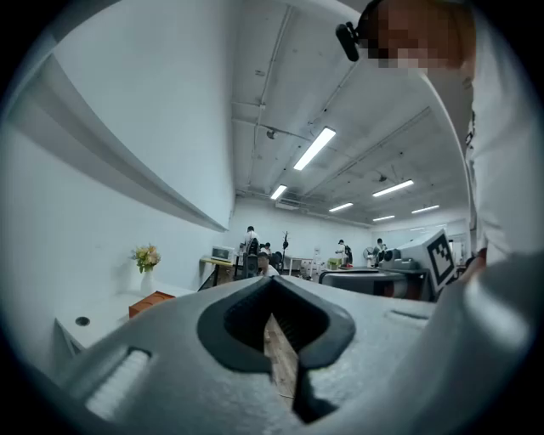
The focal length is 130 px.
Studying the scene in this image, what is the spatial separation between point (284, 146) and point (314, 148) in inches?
34.70

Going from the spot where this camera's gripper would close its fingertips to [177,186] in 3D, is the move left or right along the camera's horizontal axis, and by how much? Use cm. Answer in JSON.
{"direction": "left", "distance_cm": 70.4}

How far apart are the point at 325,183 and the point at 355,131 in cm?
219.6

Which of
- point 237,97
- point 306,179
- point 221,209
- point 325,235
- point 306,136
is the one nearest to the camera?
point 237,97

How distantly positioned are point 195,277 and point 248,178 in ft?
9.666

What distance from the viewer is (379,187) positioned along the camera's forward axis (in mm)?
3678

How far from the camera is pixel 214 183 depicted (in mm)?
1815

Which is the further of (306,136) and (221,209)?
(221,209)

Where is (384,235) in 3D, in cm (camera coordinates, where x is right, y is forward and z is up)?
(539.6, 495.6, -102.0)

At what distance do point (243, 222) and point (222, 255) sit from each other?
282.8 cm

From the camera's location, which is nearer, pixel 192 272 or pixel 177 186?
pixel 177 186

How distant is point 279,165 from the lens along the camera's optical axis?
336.1cm

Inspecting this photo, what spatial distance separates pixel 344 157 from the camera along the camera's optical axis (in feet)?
8.984

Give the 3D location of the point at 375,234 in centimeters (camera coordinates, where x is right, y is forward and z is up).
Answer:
(521.9, 543.2, -103.2)

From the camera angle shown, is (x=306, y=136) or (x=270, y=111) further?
(x=306, y=136)

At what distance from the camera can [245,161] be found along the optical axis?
309.5 cm

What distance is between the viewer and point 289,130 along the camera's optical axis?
211.2 centimetres

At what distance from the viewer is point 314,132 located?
216.5 cm

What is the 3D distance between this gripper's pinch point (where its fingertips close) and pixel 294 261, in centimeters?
548.2

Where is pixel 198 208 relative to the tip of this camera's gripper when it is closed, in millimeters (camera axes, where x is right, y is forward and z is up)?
(-847, 1246, 122)

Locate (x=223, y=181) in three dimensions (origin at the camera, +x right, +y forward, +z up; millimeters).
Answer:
(-951, 2383, 650)

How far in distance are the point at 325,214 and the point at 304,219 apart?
0.941 metres

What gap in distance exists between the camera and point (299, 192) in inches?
194.21

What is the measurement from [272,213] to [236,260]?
2.465 metres

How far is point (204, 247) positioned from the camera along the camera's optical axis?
7.645ft

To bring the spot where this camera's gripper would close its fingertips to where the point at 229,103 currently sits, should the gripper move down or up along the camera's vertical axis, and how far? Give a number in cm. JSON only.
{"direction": "up", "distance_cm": 157.9}

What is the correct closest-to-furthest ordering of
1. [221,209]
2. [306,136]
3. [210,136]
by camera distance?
[210,136] → [306,136] → [221,209]
